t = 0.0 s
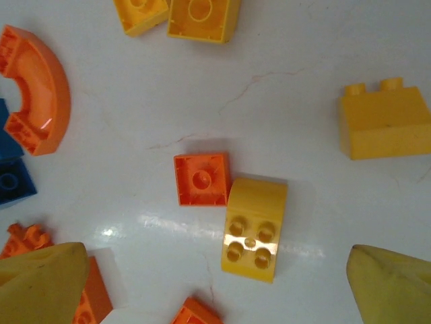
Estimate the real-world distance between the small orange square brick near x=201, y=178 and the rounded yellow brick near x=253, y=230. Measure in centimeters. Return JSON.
{"value_cm": 4.4}
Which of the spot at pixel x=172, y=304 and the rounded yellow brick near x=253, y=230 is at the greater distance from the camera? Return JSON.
{"value": "spot at pixel x=172, y=304"}
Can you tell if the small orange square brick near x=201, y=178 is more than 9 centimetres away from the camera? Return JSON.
{"value": true}
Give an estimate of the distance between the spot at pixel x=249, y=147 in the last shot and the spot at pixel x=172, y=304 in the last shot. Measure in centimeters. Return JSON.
{"value_cm": 13.2}
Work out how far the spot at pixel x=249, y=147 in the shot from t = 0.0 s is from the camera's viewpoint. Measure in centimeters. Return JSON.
{"value_cm": 15.9}
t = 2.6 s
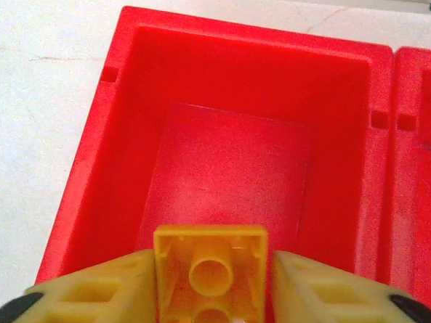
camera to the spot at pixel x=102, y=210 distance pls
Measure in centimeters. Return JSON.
{"value_cm": 12.3}
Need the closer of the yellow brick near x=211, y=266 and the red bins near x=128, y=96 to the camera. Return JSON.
{"value": "yellow brick"}
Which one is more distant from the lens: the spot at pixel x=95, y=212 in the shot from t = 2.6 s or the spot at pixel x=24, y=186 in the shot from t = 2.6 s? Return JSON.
{"value": "spot at pixel x=24, y=186 in the shot from t = 2.6 s"}
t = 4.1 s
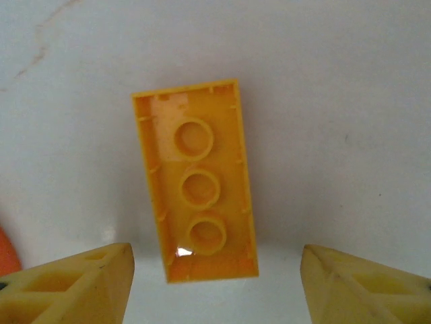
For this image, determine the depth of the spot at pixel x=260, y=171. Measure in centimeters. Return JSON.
{"value_cm": 9.3}
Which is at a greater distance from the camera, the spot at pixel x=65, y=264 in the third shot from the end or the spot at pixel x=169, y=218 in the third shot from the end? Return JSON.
{"value": "spot at pixel x=169, y=218 in the third shot from the end"}
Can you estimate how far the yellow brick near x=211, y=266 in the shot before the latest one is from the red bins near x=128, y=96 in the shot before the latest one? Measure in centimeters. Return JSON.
{"value_cm": 8.2}
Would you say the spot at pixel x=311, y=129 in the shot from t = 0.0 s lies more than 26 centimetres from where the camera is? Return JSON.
{"value": false}
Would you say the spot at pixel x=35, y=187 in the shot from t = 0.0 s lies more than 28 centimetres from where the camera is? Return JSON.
{"value": false}
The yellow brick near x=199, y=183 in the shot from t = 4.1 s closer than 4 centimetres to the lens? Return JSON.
{"value": false}
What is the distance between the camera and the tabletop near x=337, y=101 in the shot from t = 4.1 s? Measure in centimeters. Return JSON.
{"value_cm": 8.6}
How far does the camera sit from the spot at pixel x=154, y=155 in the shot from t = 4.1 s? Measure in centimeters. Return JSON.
{"value_cm": 8.4}
